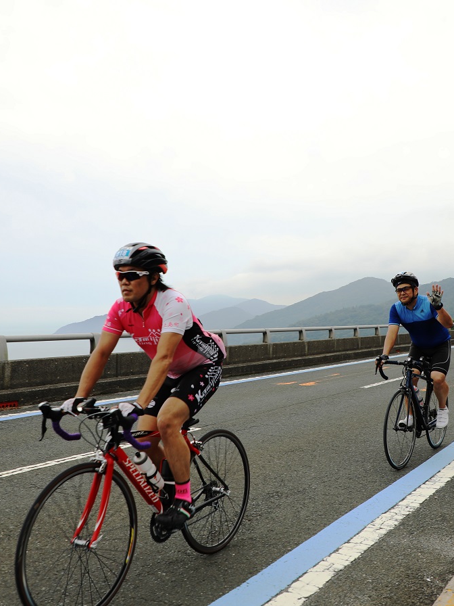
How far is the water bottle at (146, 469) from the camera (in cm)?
312.5
